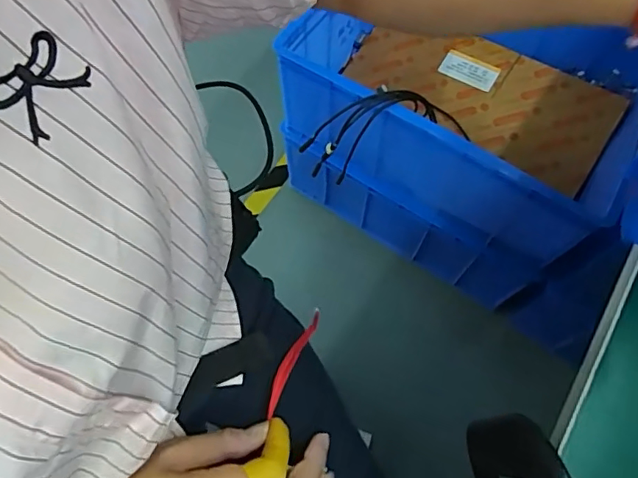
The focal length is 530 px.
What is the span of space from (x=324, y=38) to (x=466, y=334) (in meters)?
0.595

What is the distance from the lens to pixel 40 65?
0.189m

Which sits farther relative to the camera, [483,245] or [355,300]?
[355,300]

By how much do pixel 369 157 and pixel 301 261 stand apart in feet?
1.070

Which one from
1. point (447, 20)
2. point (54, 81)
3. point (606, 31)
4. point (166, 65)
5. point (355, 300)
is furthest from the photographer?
point (355, 300)

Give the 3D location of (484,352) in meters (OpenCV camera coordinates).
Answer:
(0.295, 0.197, 0.983)

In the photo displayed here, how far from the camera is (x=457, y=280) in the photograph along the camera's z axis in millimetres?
1074

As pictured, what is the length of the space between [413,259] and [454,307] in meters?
0.125

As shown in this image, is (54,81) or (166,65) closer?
(54,81)

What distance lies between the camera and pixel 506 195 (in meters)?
0.754

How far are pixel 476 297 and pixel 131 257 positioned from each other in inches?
35.26

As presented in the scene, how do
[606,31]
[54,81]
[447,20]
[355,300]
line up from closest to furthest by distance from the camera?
1. [54,81]
2. [447,20]
3. [606,31]
4. [355,300]

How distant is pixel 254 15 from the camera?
0.963 ft

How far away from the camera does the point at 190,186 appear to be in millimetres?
295

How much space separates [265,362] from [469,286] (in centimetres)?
71.2

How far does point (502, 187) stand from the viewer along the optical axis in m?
0.743

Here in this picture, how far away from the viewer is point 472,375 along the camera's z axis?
968mm

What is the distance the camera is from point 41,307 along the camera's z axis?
0.224 metres

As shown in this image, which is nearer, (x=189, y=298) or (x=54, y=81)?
(x=54, y=81)

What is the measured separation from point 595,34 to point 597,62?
0.164ft

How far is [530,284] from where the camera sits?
894 millimetres

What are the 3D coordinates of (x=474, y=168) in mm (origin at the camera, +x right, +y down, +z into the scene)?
(219, -101, 745)

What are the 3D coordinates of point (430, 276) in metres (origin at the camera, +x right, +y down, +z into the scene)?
(0.225, 0.071, 1.091)
